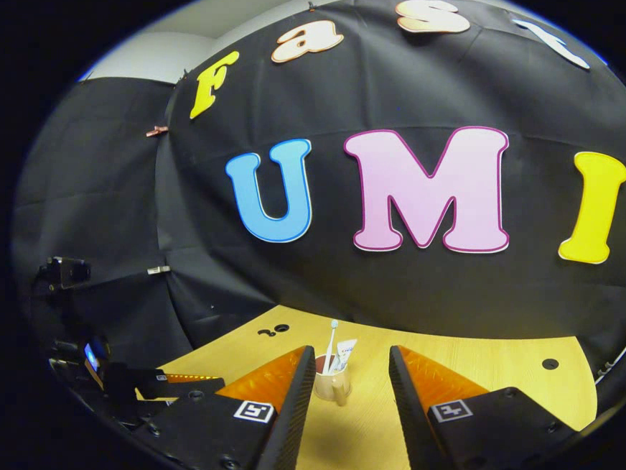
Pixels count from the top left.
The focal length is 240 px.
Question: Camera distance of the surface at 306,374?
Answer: 107 millimetres

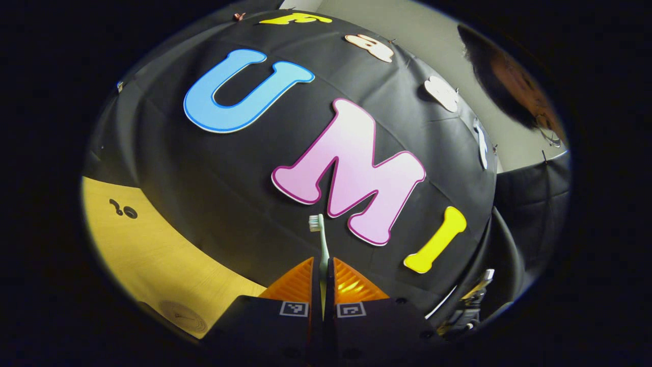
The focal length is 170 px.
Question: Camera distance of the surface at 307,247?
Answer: 340 millimetres

